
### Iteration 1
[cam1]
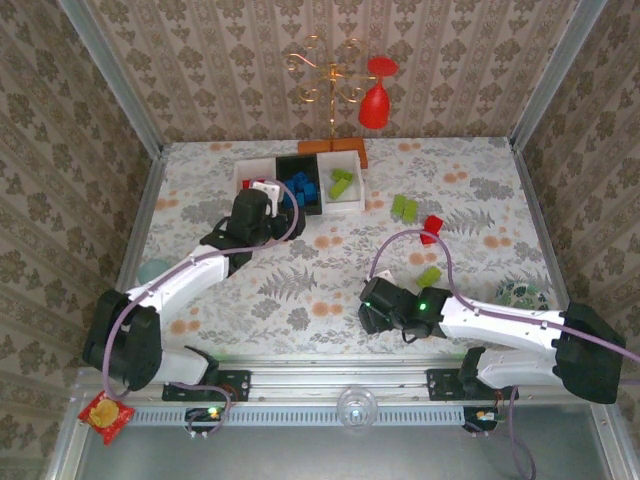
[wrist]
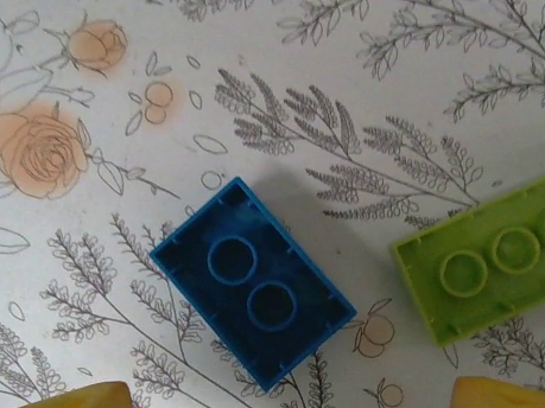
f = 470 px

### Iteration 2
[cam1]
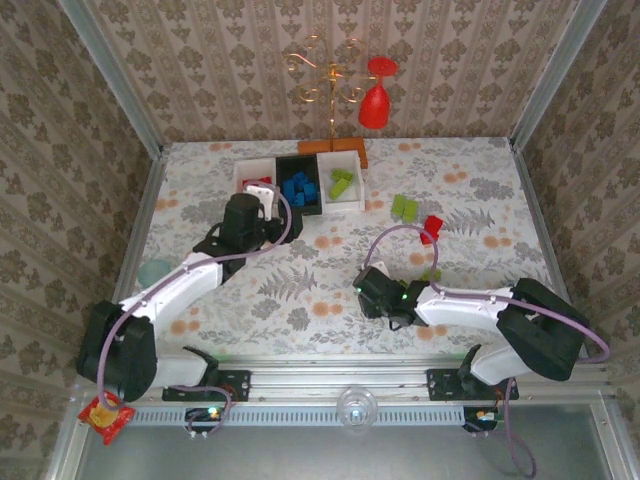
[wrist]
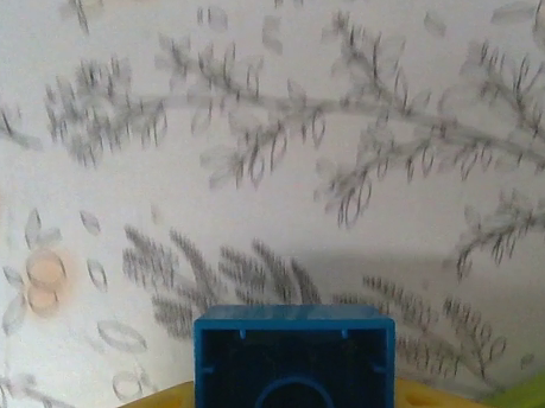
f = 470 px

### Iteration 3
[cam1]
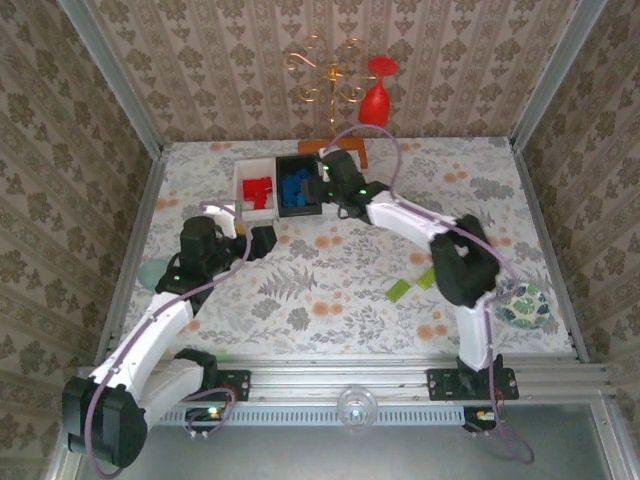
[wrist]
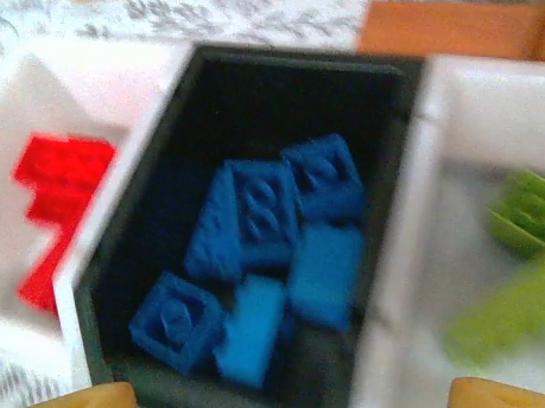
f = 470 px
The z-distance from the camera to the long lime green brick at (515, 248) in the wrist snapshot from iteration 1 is 13 cm.
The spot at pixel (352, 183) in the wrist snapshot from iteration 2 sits 10 cm from the camera.
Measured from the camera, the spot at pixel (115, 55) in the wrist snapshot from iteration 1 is 15 cm away.
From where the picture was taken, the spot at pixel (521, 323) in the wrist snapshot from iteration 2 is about 10 cm away.
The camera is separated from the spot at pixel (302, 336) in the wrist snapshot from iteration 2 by 8 cm.
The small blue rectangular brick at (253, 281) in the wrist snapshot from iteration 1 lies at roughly 13 cm from the camera.
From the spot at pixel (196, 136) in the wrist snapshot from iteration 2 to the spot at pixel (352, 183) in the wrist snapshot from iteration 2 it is 4 cm.
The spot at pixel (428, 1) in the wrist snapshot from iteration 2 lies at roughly 11 cm from the camera.
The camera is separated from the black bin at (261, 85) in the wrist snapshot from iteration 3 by 24 cm.
